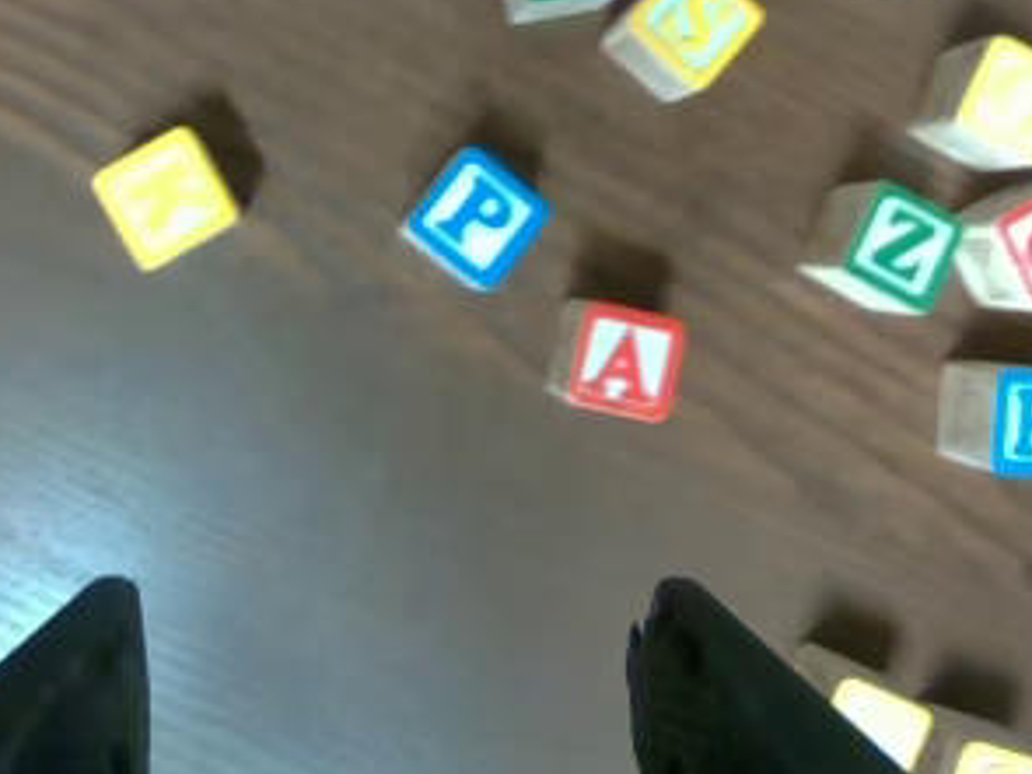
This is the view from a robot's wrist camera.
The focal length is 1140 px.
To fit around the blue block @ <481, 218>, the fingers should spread 0.031 m.
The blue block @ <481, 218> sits 0.320 m from the camera.
